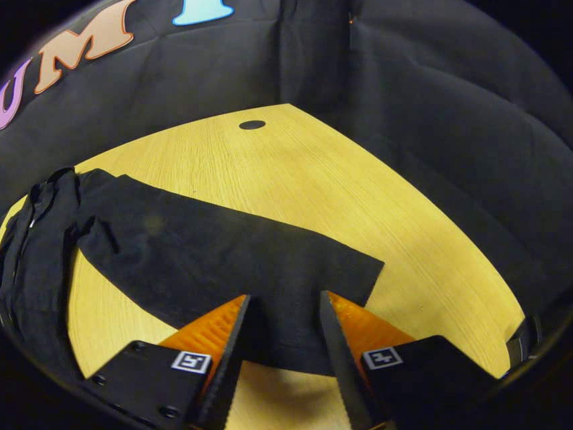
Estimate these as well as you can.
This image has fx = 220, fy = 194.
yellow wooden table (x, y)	(324, 191)
